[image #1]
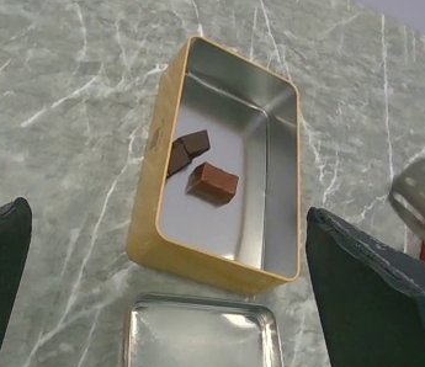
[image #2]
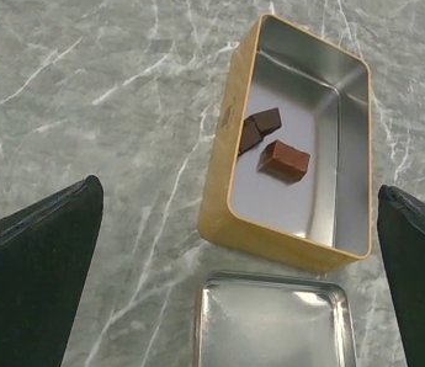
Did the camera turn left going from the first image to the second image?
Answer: Yes.
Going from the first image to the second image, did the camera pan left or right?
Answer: Left.
